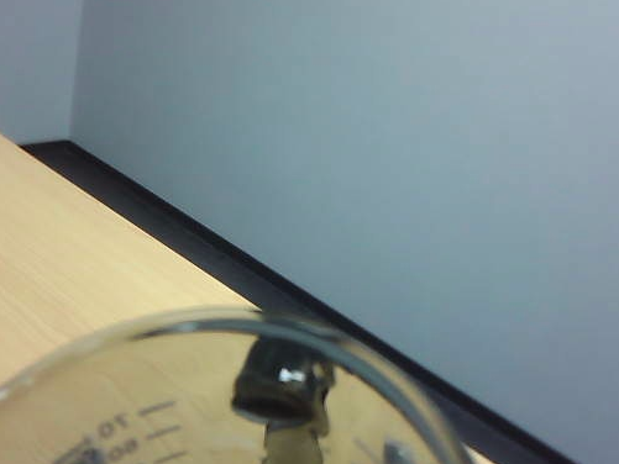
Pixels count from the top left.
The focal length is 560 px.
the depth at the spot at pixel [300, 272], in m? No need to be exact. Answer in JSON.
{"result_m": 1.9}
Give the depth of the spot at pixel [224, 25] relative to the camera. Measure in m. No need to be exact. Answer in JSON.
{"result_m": 1.7}
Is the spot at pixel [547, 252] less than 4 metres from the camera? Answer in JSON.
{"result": true}
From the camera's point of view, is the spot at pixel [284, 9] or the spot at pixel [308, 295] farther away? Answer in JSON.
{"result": "spot at pixel [308, 295]"}
